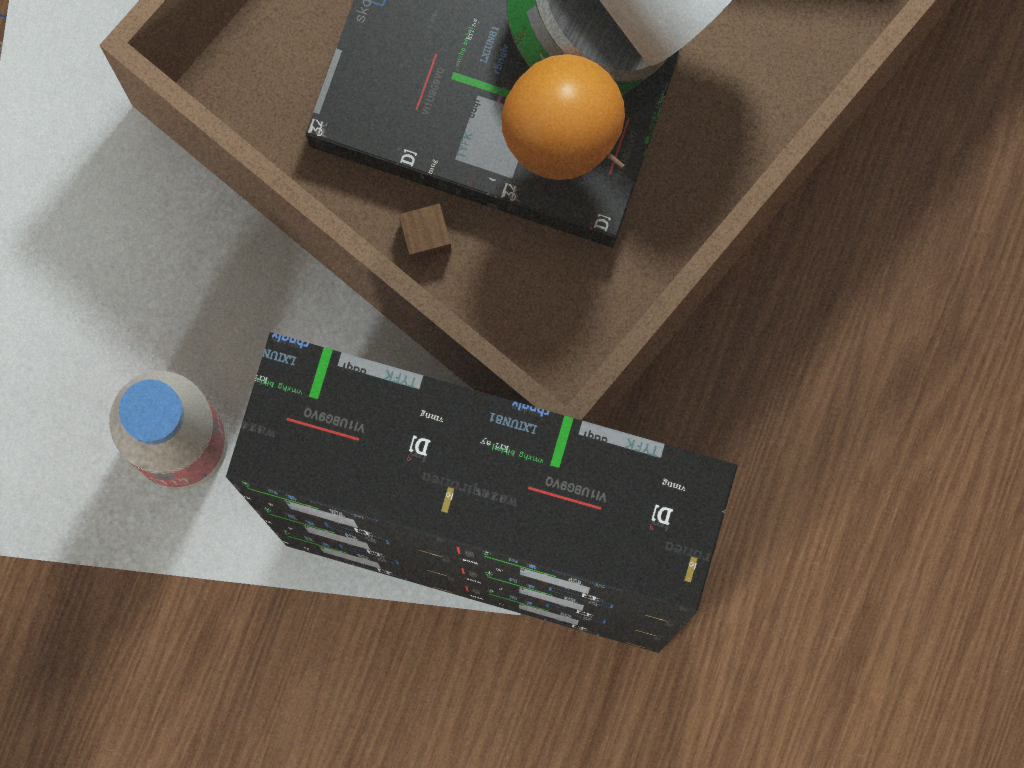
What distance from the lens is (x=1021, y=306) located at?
4.776 ft

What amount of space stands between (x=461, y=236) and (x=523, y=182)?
0.161 ft

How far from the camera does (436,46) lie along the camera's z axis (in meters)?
1.444

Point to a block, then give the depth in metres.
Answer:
(425, 233), 1.436 metres

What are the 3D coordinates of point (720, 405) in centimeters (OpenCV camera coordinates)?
(10.9, 1.1, 144.8)

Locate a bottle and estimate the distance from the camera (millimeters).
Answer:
[168, 430], 1324 millimeters

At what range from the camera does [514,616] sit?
143.1 centimetres

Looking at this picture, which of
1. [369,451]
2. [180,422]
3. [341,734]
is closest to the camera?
[369,451]

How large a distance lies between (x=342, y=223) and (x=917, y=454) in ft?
1.092

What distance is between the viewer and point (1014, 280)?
1458 millimetres

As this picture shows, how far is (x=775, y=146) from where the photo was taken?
1.466 m

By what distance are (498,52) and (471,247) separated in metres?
0.103

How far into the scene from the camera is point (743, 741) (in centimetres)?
142.1

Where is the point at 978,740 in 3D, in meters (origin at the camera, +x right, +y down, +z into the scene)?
(0.240, 0.184, 1.421)

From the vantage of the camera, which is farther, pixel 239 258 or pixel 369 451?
pixel 239 258

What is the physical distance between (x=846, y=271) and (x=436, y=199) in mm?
220

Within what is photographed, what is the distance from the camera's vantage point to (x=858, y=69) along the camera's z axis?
135.1cm

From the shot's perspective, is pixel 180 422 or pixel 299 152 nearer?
pixel 180 422

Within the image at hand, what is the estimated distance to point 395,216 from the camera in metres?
1.460
